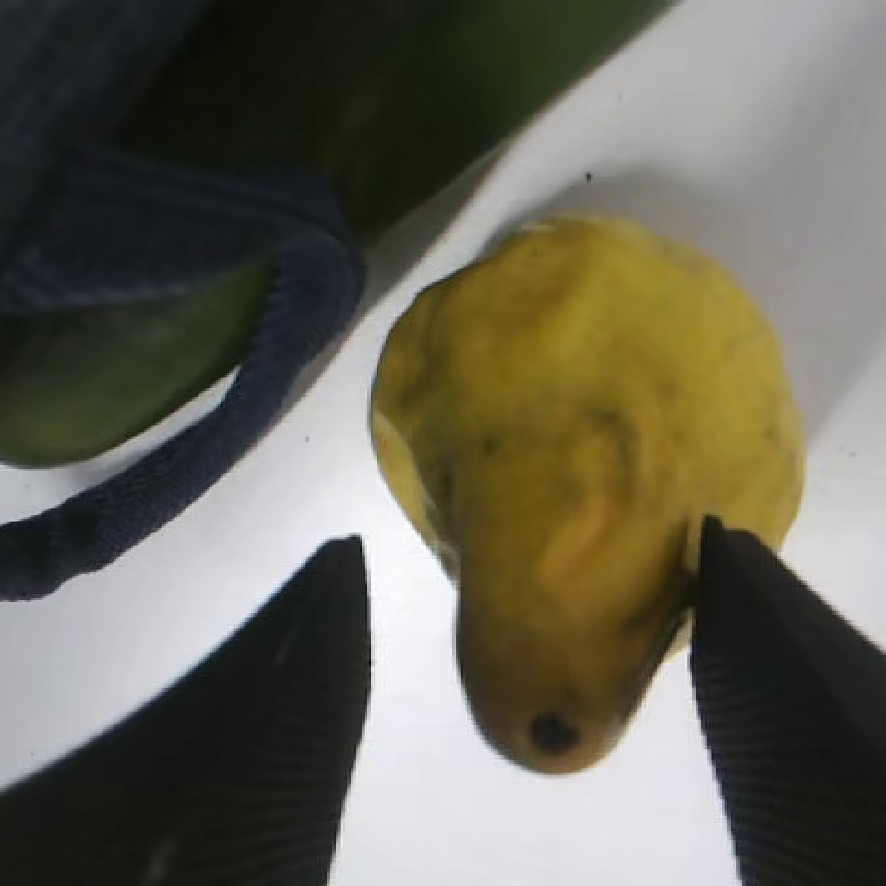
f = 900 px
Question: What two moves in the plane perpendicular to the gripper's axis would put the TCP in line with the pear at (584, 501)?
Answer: Right 0.3 in / up 0.6 in.

